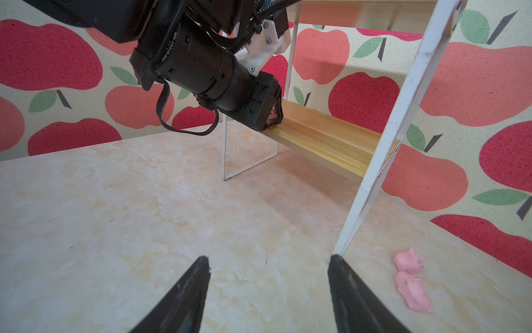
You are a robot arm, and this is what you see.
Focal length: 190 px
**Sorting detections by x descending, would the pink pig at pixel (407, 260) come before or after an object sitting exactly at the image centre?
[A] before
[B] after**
[A] before

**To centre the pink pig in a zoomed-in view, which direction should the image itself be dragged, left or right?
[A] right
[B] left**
[B] left

